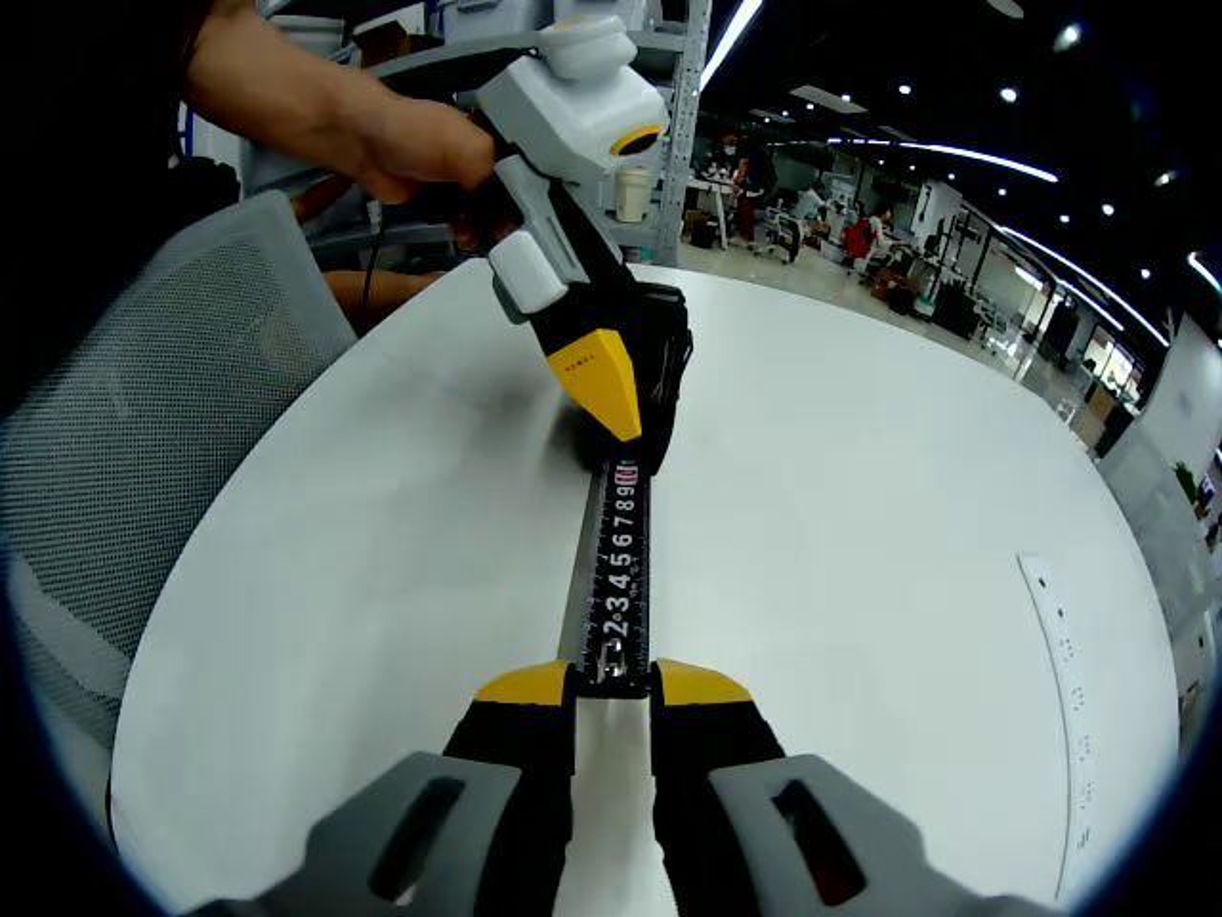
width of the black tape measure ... 0.02 m
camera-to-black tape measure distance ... 0.12 m
